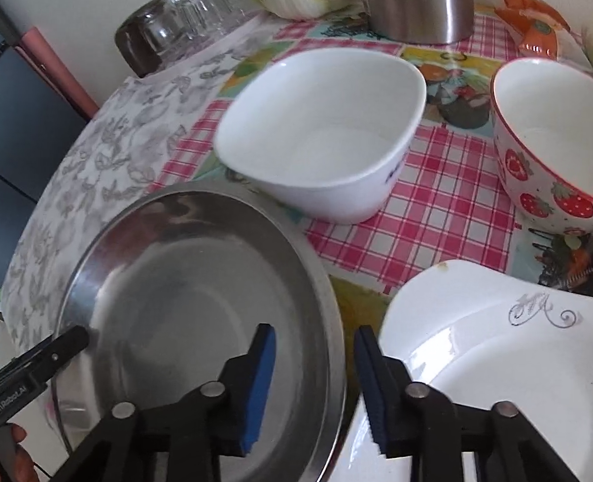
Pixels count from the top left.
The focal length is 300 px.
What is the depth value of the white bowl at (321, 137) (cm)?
That's 21.8 cm.
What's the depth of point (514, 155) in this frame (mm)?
About 114 mm from the camera.
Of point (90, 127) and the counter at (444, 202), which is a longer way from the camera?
Point (90, 127) is more distant.
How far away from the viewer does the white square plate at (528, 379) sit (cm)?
Roughly 10.5 cm.
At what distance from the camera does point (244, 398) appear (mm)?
It's 76 mm away.
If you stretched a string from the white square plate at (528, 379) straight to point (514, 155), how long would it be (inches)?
~4.4 in
